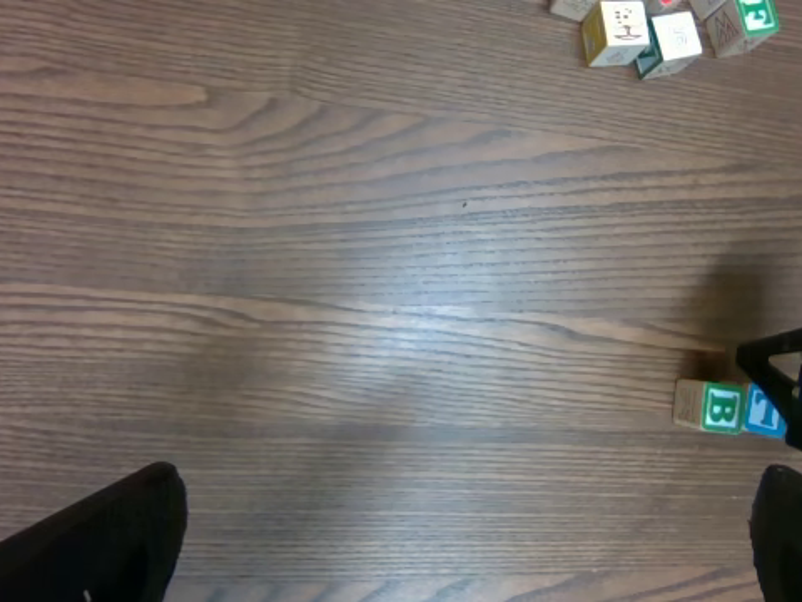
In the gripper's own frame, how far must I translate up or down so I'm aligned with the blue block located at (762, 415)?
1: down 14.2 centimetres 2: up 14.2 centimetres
1
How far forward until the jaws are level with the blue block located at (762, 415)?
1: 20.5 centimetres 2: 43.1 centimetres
1
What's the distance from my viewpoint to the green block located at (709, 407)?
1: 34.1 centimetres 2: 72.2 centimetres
1
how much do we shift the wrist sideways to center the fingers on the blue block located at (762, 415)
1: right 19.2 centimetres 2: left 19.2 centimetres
1
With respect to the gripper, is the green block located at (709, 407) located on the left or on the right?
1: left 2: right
2
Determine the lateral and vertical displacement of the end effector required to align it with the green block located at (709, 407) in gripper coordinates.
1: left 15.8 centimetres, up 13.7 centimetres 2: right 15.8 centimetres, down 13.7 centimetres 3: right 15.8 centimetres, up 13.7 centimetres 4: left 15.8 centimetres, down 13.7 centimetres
2
